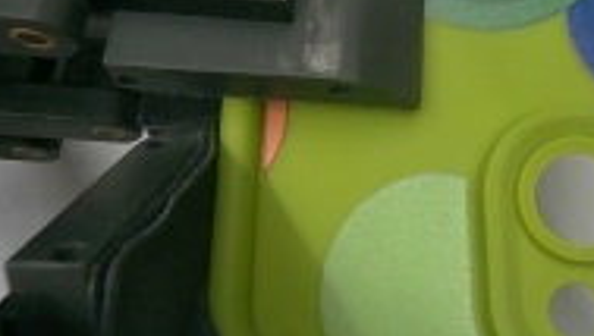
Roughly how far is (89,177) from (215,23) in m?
0.10

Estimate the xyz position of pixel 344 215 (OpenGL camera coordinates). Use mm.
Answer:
(6, -6, -85)

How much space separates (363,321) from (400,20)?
3.9cm

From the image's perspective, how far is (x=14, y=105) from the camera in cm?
11.7

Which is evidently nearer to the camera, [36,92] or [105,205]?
[105,205]

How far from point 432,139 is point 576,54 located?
2.3 cm

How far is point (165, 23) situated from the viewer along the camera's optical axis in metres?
0.09

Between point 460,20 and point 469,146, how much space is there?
0.68 inches

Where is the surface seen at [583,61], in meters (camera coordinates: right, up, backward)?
(0.038, 0.014, -0.085)

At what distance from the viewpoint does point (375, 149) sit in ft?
0.28

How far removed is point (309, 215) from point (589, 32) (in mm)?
44

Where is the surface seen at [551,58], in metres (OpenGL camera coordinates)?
(0.033, 0.014, -0.085)

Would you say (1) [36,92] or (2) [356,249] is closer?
(2) [356,249]

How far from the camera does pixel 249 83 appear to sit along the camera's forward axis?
9.1cm

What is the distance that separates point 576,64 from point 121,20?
59 mm

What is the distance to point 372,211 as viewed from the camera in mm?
84

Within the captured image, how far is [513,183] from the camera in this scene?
82 mm

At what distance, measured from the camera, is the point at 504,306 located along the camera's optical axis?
0.255 feet

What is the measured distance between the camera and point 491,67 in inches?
3.38

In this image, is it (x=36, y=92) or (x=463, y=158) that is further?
(x=36, y=92)

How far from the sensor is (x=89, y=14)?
90 millimetres
